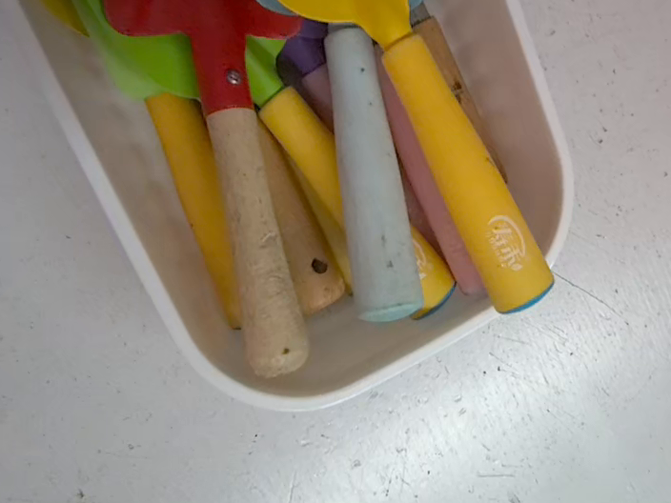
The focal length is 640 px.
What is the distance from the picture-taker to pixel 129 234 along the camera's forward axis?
23.1 centimetres

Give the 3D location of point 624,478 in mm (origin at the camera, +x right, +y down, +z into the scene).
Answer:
(164, 121, 338)

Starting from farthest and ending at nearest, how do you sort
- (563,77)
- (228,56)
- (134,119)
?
(563,77) → (134,119) → (228,56)

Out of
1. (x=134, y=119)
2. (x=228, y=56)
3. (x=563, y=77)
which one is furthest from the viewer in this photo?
(x=563, y=77)

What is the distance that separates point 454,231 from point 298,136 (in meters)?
0.070

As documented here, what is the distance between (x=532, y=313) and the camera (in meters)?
0.322

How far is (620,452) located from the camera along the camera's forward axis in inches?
13.24

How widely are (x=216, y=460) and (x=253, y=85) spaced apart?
0.158m

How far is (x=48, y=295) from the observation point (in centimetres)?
29.4

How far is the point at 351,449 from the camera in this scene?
12.48 inches

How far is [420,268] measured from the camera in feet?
0.831

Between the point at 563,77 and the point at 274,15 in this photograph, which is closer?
the point at 274,15

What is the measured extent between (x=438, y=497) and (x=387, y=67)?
8.05 inches

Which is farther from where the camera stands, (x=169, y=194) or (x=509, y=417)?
(x=509, y=417)

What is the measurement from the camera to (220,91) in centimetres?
24.8

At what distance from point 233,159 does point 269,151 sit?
0.021m

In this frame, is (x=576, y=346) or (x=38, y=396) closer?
(x=38, y=396)

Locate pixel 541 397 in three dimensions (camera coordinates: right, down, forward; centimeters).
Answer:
(11.1, 7.3, 32.8)

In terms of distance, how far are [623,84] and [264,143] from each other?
19.3cm

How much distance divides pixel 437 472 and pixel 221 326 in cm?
13.4

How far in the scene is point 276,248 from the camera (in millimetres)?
238

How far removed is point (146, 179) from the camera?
0.274 m

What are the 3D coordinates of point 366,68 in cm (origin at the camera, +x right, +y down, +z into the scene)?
(1.3, -6.4, 24.1)
